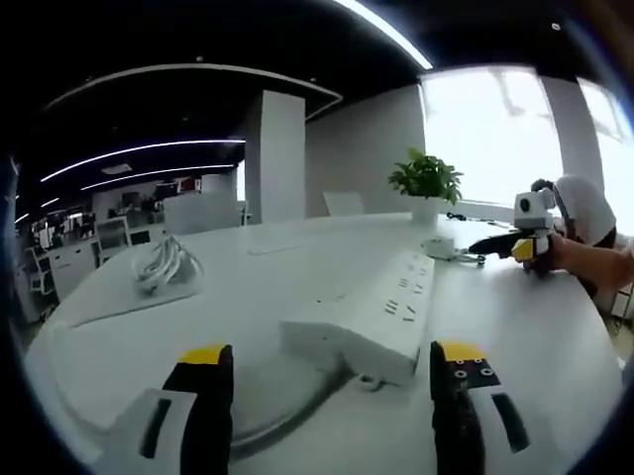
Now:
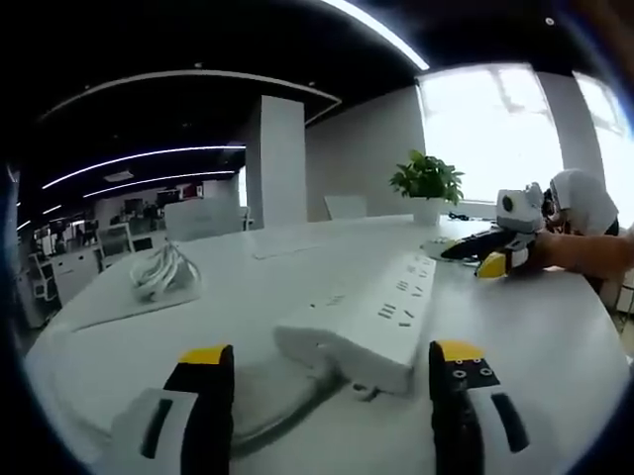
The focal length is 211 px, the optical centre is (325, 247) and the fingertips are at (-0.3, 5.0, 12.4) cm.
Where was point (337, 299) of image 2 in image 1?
[341, 296]
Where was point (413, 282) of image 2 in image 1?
[414, 280]
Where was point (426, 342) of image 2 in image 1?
[428, 341]
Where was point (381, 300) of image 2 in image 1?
[384, 296]
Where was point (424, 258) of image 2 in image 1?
[423, 257]
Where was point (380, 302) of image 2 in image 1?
[384, 298]
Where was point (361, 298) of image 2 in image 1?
[364, 295]
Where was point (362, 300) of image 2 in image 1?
[365, 296]
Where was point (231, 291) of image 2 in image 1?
[234, 286]
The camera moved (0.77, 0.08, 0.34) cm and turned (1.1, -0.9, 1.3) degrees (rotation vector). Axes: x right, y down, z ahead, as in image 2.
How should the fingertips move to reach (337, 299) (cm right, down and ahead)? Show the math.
Same point in image 1: (341, 296)
Lens distortion: small
Without the rotation = (341, 296) rotated by (-1.1, 0.9, -1.3) degrees = (346, 300)
Parallax in x = 346 − 337 = 9 px, too small to triangulate
Depth by eye ≈ 14.8 cm
Right of the camera ≈ 0.9 cm
Down from the camera ≈ 3.8 cm
From the fingertips = (right, down, depth) − fingertips = (0.9, 3.8, 14.8) − (-0.3, 5.0, 12.4) = (1.2, -1.2, 2.4) cm
If I closed now, would that point be between the fingertips? no
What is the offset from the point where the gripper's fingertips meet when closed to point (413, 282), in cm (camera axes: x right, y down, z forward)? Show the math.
Same point in image 1: (414, 280)
Lens distortion: small
Without the rotation = (414, 280) rotated by (-1.1, 0.9, -1.3) degrees = (419, 282)
Parallax in x = 419 − 413 = 6 px, too small to triangulate
Depth by eye ≈ 17.9 cm
Right of the camera ≈ 8.1 cm
Down from the camera ≈ 3.2 cm
From the fingertips = (right, down, depth) − fingertips = (8.1, 3.2, 17.9) − (-0.3, 5.0, 12.4) = (8.4, -1.8, 5.5) cm
If I closed now, would that point be between the fingertips? no
